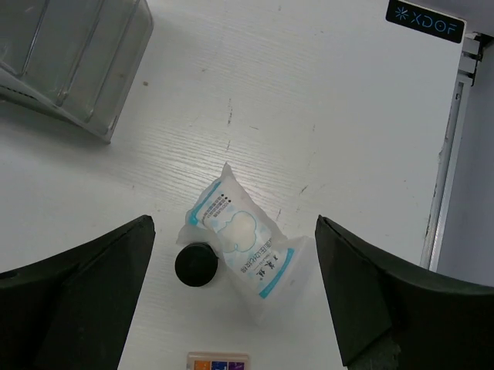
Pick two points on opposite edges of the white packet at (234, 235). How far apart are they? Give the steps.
Real span ≈ 16.1 cm
Edges: (196, 202), (297, 291)
Span in pixels = √((297 - 196)² + (291 - 202)²) = 135 px
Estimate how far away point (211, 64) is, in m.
0.380
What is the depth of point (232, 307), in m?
0.353
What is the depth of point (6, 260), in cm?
34.0
